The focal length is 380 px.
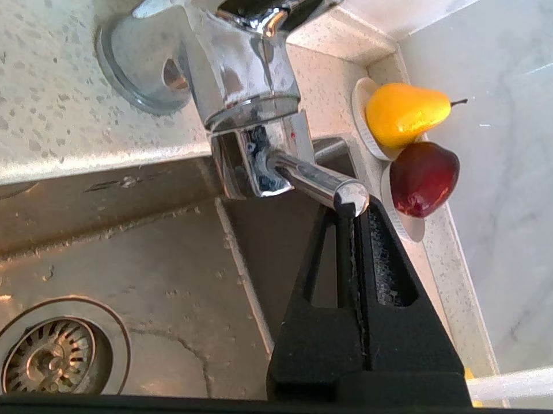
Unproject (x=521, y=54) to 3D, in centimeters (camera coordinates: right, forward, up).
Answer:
(27.5, 39.6, 17.2)

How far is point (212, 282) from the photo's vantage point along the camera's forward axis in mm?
480

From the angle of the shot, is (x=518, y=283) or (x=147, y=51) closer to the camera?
(x=147, y=51)

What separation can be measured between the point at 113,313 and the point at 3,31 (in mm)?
294

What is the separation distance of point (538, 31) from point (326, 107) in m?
0.251

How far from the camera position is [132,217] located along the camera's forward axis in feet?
1.378

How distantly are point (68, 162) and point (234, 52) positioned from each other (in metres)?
0.083

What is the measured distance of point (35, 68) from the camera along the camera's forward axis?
16.5 centimetres

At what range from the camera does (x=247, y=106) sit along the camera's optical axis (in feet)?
0.532

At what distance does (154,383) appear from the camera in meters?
0.390

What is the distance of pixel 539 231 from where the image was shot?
16.51 inches

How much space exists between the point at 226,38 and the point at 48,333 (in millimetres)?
323

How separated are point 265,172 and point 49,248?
292mm

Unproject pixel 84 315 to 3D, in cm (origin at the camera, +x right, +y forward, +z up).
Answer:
(-18.2, 37.5, -10.5)

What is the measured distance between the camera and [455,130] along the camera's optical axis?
45.0cm

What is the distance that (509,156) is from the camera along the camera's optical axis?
1.385ft

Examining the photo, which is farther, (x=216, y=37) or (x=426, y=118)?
(x=426, y=118)

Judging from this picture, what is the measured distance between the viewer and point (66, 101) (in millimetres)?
171

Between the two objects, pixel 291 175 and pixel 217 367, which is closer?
pixel 291 175

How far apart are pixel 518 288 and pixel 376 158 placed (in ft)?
0.815

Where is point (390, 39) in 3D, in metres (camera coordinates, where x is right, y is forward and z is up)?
(0.139, 0.443, 0.203)

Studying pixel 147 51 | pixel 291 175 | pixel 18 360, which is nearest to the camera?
pixel 291 175

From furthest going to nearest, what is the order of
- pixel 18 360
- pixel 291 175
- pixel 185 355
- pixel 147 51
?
pixel 185 355
pixel 18 360
pixel 147 51
pixel 291 175
